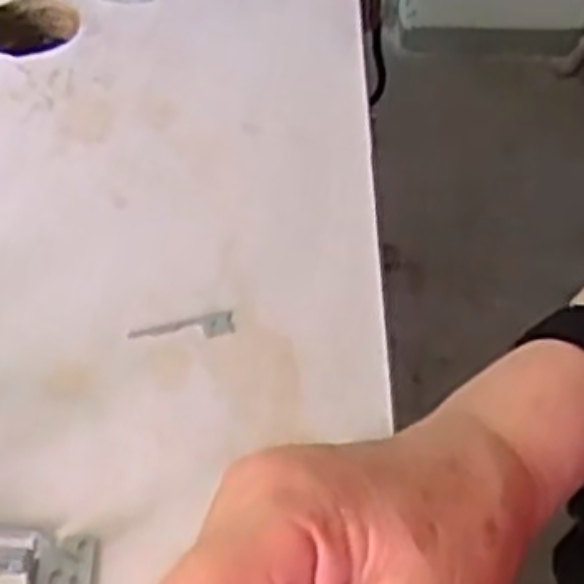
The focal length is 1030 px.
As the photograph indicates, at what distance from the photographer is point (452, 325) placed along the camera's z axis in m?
1.458

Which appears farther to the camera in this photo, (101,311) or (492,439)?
(101,311)

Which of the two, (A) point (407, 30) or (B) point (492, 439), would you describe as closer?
(B) point (492, 439)

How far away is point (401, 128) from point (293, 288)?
127.8 centimetres

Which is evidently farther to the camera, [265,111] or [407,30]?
[407,30]

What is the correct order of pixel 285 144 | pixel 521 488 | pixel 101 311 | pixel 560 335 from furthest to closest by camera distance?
pixel 285 144
pixel 101 311
pixel 560 335
pixel 521 488

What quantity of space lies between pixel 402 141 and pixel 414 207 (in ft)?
0.364

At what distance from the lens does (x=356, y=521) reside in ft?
0.960

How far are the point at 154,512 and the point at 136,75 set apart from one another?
260mm

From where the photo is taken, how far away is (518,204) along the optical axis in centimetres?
166.5

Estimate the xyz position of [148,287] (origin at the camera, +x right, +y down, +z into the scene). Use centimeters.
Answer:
(-6.1, -0.2, 43.8)

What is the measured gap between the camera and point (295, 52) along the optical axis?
0.559 m

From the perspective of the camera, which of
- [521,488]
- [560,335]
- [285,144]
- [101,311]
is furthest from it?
[285,144]

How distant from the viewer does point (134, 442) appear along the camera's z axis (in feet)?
1.268

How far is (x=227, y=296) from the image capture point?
1.438 feet

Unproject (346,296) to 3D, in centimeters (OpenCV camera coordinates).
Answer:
(2.3, 0.2, 43.6)

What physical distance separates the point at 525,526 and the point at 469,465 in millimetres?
23

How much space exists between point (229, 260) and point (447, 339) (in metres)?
1.020

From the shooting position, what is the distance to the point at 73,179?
48.0cm

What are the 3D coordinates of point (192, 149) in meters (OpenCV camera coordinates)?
(-0.049, -0.070, 0.504)

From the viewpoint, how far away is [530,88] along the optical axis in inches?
66.76

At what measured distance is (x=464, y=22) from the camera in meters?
1.662

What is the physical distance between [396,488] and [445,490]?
1.6 centimetres
